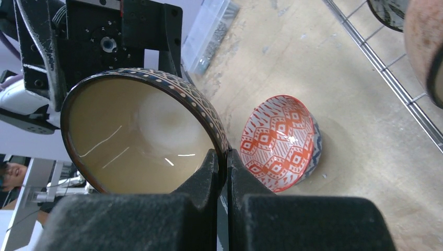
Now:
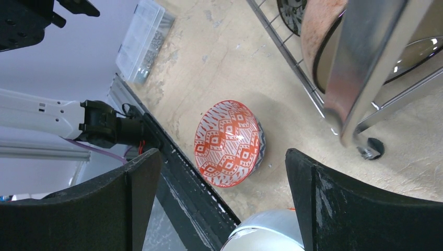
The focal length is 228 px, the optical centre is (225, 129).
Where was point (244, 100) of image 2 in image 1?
[302, 97]
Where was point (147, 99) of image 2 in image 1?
[204, 90]
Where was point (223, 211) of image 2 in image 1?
hidden
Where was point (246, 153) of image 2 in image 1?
[298, 158]
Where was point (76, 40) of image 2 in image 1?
hidden
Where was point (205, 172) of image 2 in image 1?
hidden
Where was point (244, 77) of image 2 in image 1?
[306, 71]
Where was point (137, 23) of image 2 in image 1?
[203, 14]
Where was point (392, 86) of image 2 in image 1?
out of view
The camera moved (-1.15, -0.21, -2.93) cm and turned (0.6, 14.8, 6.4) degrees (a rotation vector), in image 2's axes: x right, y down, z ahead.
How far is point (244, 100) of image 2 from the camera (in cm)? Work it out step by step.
Match in image 1: (302, 97)
Lens distortion: small
With the camera's turn undone = (302, 97) rotated by (-0.6, -14.8, -6.4) degrees = (237, 96)
Shift in x = 237 - 244 = -7 px, too small to triangulate
Depth: about 36.7 cm
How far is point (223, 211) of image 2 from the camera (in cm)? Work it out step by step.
Match in image 1: hidden, so can't triangulate
Depth: about 36.0 cm
